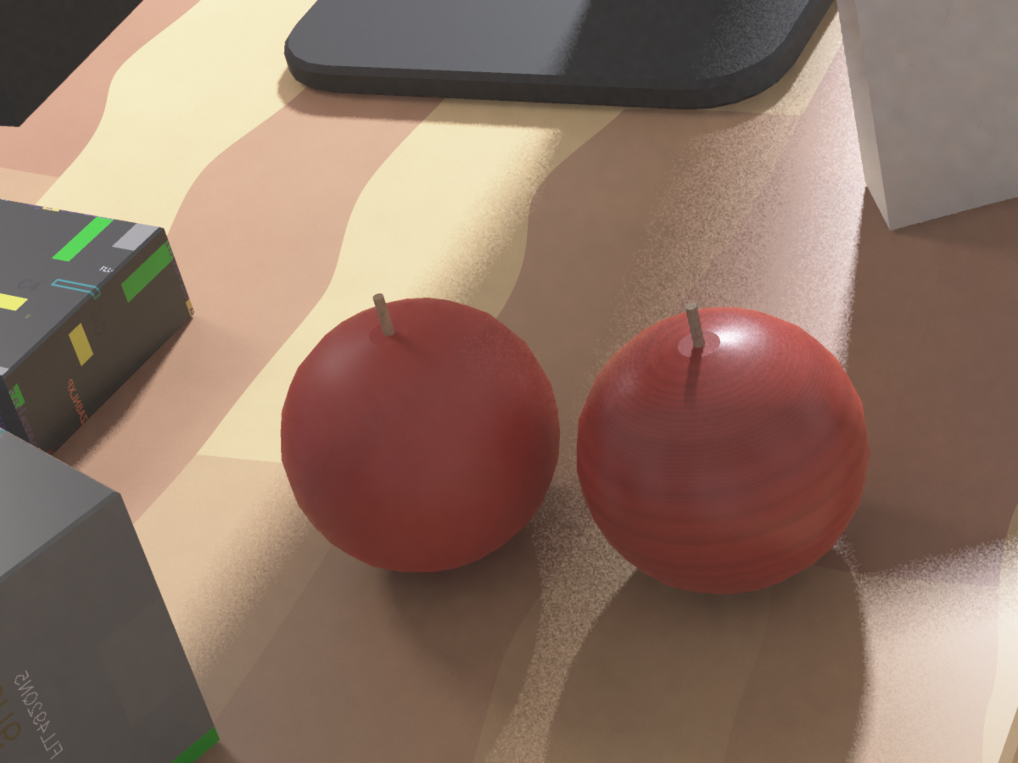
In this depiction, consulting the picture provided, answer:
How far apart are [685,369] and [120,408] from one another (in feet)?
0.65

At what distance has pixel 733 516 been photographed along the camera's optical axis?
0.52 metres

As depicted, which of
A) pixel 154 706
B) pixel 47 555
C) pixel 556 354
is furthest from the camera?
pixel 556 354

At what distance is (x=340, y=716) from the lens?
55.0cm

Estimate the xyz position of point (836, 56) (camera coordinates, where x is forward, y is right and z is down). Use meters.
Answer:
(0.727, 0.096, -0.095)

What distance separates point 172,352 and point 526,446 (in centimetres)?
15.9

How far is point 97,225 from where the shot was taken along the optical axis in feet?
2.23

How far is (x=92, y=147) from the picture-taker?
0.78 meters

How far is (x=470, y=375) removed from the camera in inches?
21.62

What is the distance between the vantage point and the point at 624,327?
25.30 inches

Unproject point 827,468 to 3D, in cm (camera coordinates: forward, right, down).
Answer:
(52.3, 6.7, 1.8)

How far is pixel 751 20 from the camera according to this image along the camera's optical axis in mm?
734

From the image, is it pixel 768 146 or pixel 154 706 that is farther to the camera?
pixel 768 146

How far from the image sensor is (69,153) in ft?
2.56

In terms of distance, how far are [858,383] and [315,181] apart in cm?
20.2

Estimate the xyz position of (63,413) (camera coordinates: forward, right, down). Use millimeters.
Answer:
(652, -117, 8)

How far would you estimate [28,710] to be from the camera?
20.03 inches

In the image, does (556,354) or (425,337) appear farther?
(556,354)

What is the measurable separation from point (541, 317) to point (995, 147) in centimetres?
12.5

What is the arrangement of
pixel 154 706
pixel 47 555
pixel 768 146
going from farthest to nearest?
pixel 768 146 → pixel 154 706 → pixel 47 555

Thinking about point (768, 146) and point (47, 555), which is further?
point (768, 146)

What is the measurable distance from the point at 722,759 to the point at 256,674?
115 mm

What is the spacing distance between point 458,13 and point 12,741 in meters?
0.34
